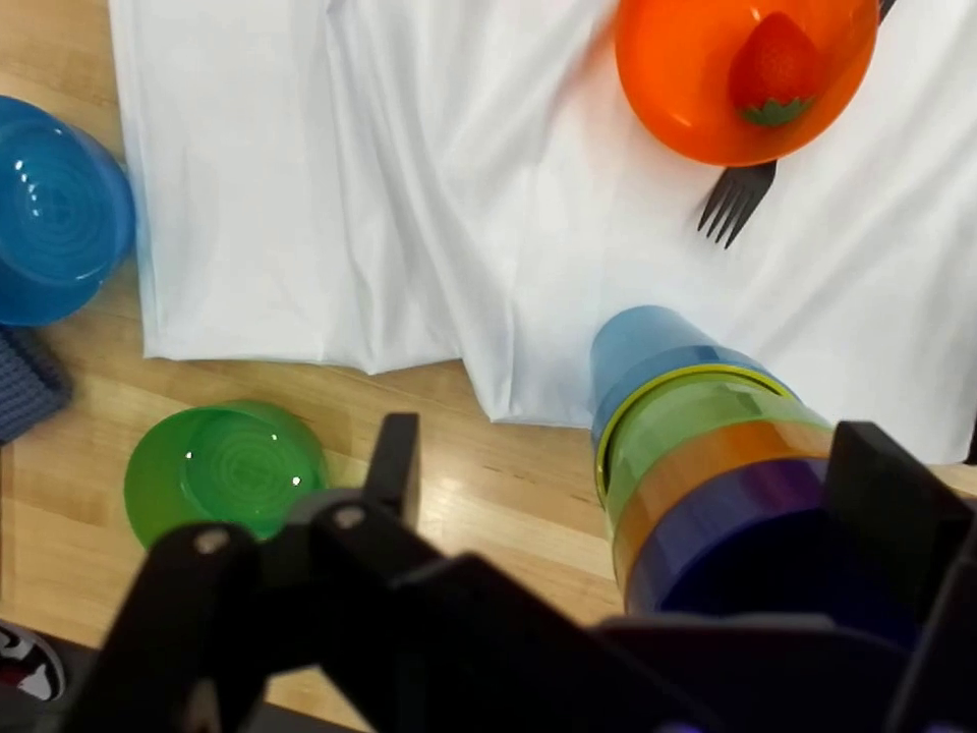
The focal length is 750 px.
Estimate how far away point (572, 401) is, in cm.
43.7
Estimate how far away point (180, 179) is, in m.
0.42
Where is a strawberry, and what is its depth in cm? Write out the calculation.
Position in the image: (774, 65)
Edges: (743, 45), (806, 108)
Span in the image = sqrt((806 - 743)^2 + (108 - 45)^2) = 89 px
Real span: about 4.3 cm
Distance from the camera = focal length * real span / span in the image = 750 * 4.3 / 89 = 36.2 cm
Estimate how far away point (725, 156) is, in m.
0.37
